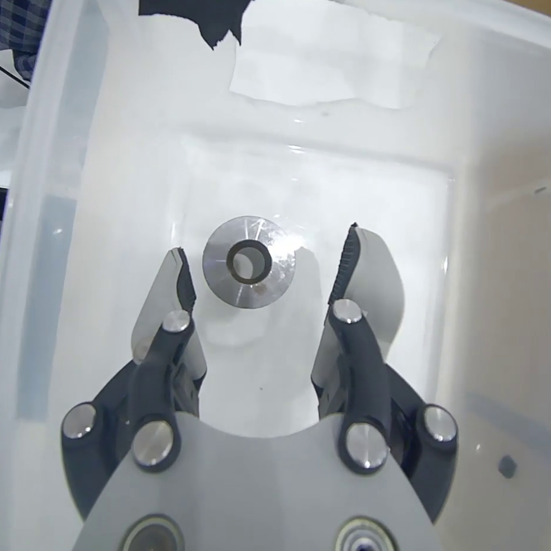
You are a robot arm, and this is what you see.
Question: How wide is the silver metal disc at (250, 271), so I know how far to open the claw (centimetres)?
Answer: roughly 3.8cm

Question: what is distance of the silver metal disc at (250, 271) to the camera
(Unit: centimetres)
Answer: roughly 11.6cm

